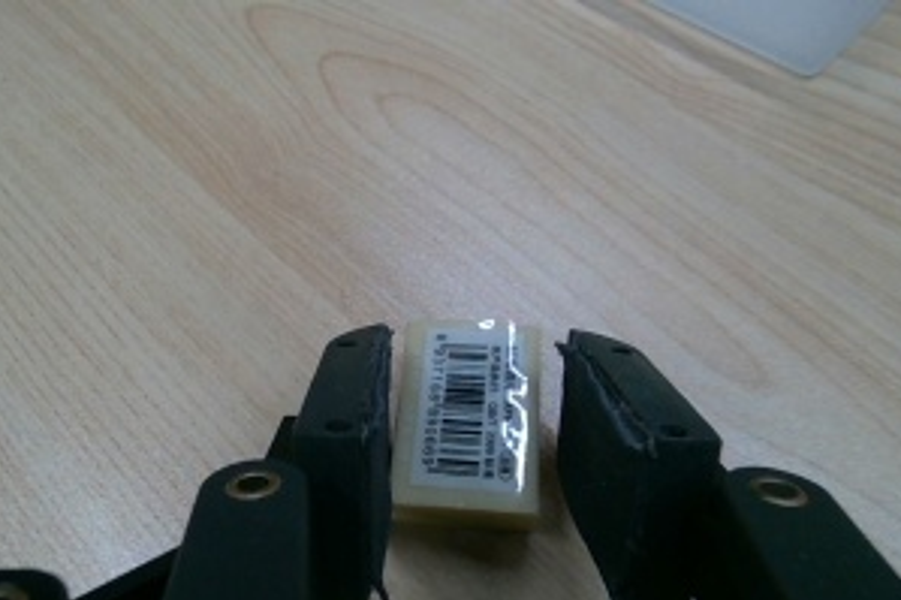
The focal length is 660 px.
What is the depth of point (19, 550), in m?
0.109
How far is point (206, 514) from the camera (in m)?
0.064
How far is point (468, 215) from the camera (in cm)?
13.8
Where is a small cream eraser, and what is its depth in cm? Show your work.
Position in the image: (465, 444)
Edges: (399, 425), (537, 425)
Size in pixels = 537 - 399 = 138 px
Physical size ≈ 1.9 cm
Depth = focal length * physical size / size in pixels = 660 * 1.9 / 138 = 9.1 cm
